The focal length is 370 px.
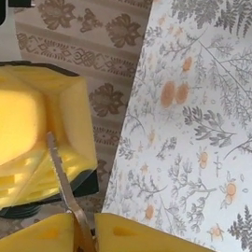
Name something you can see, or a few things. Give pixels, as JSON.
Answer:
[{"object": "key", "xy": [60, 173]}]

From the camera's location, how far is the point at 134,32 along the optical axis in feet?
2.377

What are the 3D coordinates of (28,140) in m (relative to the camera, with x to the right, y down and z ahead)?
(-0.026, 0.004, 0.095)

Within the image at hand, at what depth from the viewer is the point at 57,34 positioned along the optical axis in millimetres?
677

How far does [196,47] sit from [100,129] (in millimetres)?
316

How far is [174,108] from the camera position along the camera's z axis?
49.7 centimetres

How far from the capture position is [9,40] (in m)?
0.172

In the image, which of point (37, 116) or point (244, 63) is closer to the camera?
point (37, 116)

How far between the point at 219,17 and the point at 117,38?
31.1cm

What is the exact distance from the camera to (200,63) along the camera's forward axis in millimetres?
457

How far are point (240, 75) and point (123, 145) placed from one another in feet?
0.991

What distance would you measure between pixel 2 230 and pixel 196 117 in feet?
1.498

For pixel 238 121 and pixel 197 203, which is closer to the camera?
pixel 238 121

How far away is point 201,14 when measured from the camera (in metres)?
0.474

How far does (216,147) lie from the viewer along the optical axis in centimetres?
39.6

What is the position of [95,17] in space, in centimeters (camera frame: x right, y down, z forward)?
(-5.9, -21.2, 69.6)

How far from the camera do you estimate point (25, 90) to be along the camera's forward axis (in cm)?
9.9

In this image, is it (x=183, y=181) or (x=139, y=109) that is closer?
(x=183, y=181)
